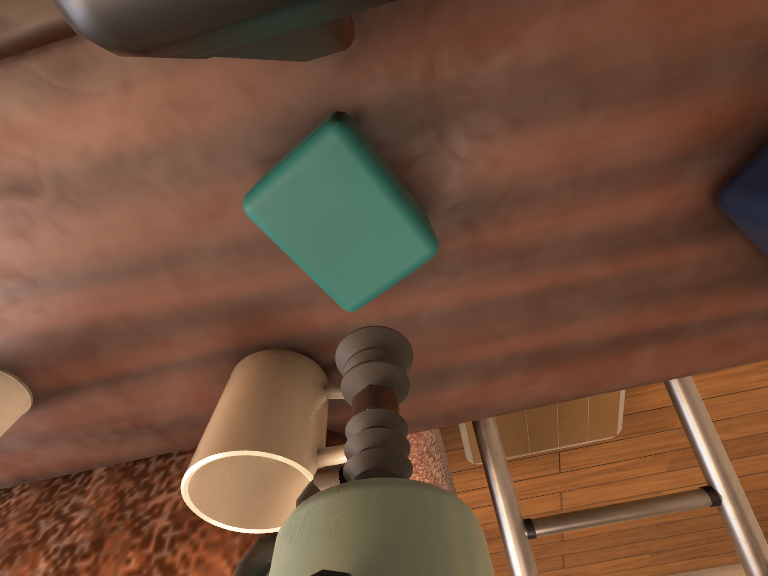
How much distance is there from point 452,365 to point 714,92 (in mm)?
241

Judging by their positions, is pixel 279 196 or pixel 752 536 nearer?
pixel 279 196

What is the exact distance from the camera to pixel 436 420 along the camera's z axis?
34.8 cm

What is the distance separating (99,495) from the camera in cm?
33.2

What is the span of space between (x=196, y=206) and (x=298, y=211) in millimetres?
89

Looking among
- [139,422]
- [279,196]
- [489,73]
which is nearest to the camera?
[279,196]

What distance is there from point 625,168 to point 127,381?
39.4 centimetres

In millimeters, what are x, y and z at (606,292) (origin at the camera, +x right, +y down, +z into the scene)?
(166, 3, 287)

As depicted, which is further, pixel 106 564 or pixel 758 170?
pixel 106 564

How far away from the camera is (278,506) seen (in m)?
0.267

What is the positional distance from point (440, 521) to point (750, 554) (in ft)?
3.371

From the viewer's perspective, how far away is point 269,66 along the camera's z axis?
20.5 cm

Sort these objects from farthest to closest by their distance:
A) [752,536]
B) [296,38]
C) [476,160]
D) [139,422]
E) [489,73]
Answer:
1. [752,536]
2. [139,422]
3. [476,160]
4. [489,73]
5. [296,38]

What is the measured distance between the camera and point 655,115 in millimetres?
226

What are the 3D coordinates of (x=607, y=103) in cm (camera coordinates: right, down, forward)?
(12.9, -10.6, 22.2)

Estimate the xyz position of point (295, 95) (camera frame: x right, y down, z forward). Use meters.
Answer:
(-0.049, -0.106, 0.212)

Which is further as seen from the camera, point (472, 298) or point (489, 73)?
point (472, 298)

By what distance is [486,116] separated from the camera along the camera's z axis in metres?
0.222

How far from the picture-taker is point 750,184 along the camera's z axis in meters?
0.225

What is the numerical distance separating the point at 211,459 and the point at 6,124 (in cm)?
21.8

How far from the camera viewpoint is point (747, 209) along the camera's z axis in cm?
22.5

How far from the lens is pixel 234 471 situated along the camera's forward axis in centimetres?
27.9
